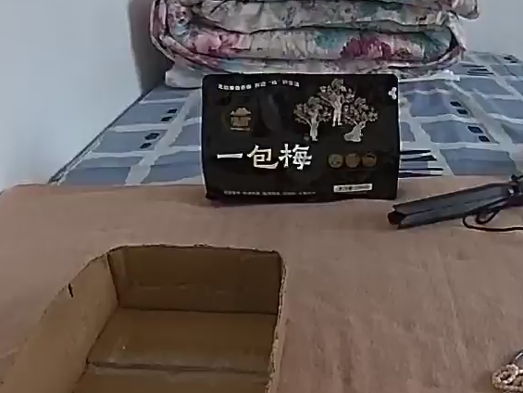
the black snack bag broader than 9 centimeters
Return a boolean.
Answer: True
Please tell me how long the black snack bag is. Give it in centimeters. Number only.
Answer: 23.4
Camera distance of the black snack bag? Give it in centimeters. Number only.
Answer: 66.5
